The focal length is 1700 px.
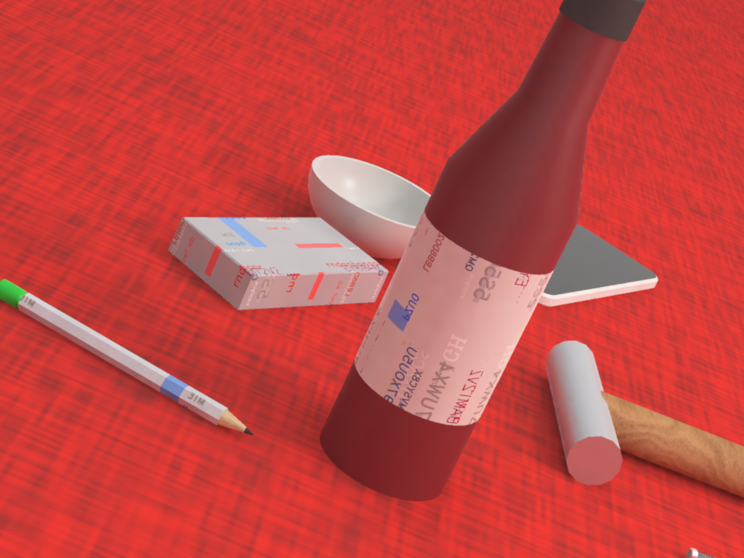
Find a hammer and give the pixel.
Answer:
[632,427]

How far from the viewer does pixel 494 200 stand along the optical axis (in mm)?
676

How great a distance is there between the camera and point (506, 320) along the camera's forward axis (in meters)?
0.698

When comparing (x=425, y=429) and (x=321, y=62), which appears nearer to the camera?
(x=425, y=429)

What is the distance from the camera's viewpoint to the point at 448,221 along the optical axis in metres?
0.688

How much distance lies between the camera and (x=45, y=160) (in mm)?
901

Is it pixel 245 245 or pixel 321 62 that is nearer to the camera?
pixel 245 245

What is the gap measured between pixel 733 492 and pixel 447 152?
42.9 cm

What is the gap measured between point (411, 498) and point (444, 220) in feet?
0.410

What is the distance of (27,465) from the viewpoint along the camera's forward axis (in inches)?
24.83

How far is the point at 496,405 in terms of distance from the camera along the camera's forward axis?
0.858m

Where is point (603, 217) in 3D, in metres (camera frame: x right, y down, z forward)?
(0.169, -0.045, 1.242)

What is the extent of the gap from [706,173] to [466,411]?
84.0 centimetres

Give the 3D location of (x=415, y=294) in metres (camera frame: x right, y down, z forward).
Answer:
(0.018, 0.006, 0.699)

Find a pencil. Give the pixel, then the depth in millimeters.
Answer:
(119, 357), 724 millimeters

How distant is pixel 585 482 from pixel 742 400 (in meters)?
0.231

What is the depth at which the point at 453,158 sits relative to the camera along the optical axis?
2.283ft

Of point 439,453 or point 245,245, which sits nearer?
point 439,453

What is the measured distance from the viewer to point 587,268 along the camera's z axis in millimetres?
1091
